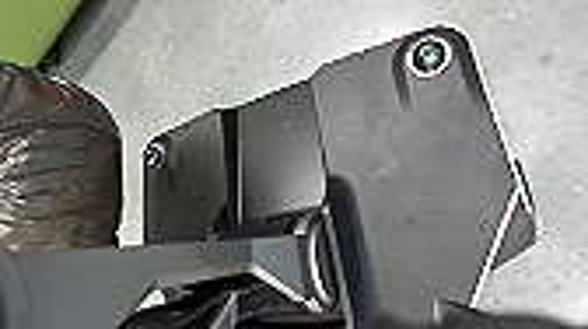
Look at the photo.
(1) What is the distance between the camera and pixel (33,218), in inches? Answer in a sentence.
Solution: Relative to the camera, pixel (33,218) sits at a depth of 13.7 in.
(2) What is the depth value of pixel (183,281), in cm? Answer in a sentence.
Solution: Relative to the camera, pixel (183,281) sits at a depth of 26.0 cm.
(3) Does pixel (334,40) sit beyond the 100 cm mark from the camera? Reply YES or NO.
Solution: NO
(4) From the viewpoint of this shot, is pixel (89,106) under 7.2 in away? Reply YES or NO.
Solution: NO
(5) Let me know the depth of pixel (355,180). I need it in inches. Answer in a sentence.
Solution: Seen from the camera, pixel (355,180) lies at a depth of 17.6 in.
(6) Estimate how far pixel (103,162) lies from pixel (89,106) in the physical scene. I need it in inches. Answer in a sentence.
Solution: The straight-line distance between pixel (89,106) and pixel (103,162) is 2.9 in.
